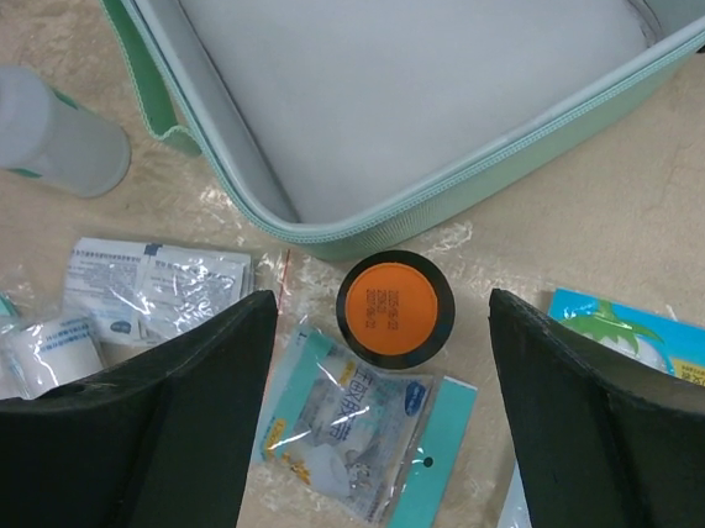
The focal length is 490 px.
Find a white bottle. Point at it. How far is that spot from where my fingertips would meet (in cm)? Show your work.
Where the fingertips would meet: pixel (380, 301), depth ≈ 14.9 cm
White bottle: pixel (38, 136), depth ≈ 20.3 cm
Ahead = object depth − fingertip depth = 20.3 − 14.9 = 5.4 cm
Right of the fingertips ≈ -14.5 cm
Down from the fingertips ≈ -6.3 cm
Total distance = √(ahead² + right² + down²) = √(5.4² + (-14.5)² + (-6.3)²) = 16.7 cm
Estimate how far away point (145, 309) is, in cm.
24.1
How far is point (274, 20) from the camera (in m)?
0.26
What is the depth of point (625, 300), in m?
0.24
